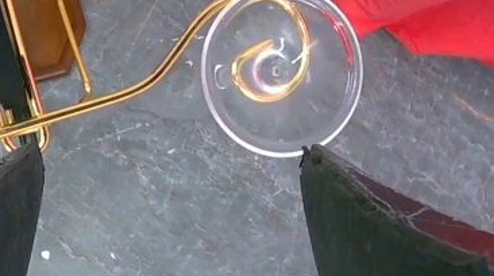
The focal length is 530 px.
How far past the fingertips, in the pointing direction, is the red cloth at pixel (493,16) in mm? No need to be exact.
Approximately 225 mm.
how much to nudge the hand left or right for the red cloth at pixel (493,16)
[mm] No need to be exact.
248 mm to the right, approximately.
